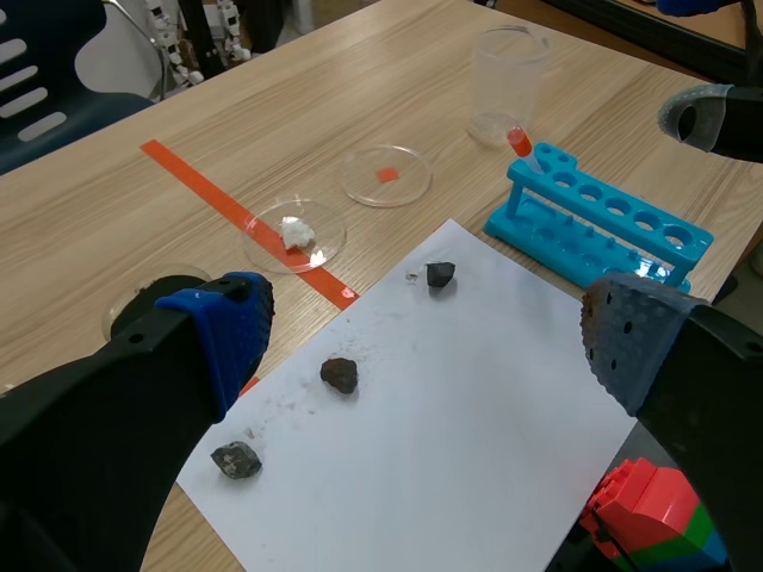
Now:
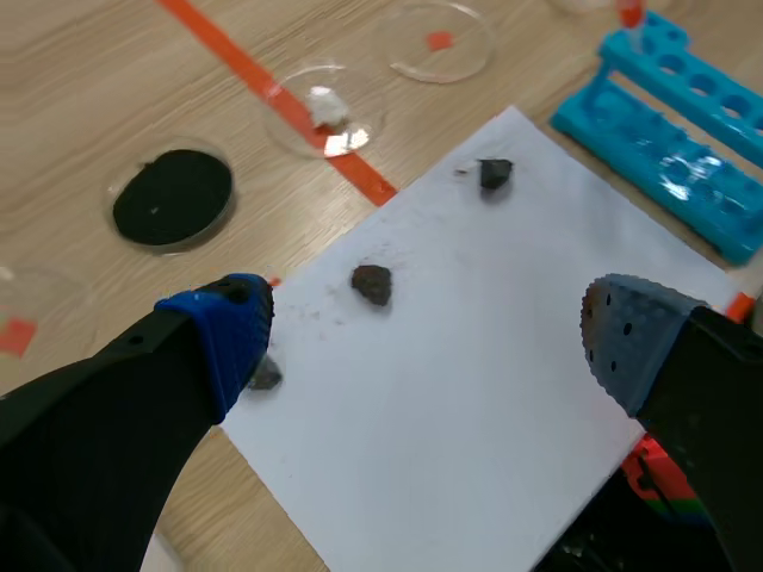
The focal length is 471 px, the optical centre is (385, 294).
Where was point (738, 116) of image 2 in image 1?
[621, 213]
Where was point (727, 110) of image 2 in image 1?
[612, 209]
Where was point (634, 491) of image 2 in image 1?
[596, 544]
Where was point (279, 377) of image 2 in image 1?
[259, 464]
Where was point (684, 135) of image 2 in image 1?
[593, 231]
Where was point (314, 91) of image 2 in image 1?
[285, 220]
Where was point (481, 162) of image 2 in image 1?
[427, 266]
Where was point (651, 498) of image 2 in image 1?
[611, 554]
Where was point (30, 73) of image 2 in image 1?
[47, 224]
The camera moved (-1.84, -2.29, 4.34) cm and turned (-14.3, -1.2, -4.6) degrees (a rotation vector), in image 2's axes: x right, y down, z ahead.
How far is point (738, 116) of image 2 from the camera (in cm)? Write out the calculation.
Same point in image 1: (621, 213)
Lens distortion: small
Without the rotation = (621, 213) rotated by (14.3, 1.2, 4.6) degrees = (663, 104)
Parallax in x = 663 - 738 = -75 px
Pixels from centre = 663 - 385 = 278 px
Depth = (focal length × move right - pixels from centre × move ahead) / parallax = (471 × (-1.84) - 278 × 4.34) / (-75) = (-866.64 - 1206.52) / (-75) = -2073.16 / (-75) = 27.6 cm
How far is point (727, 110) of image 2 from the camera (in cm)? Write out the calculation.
Same point in image 1: (612, 209)
Lens distortion: small
Without the rotation = (612, 209) rotated by (14.3, 1.2, 4.6) degrees = (654, 99)
Parallax in x = 654 - 727 = -73 px
Pixels from centre = 654 - 385 = 269 px
Depth = (focal length × move right - pixels from centre × move ahead) / parallax = (471 × (-1.84) - 269 × 4.34) / (-73) = (-866.64 - 1167.46) / (-73) = -2034.1 / (-73) = 27.9 cm
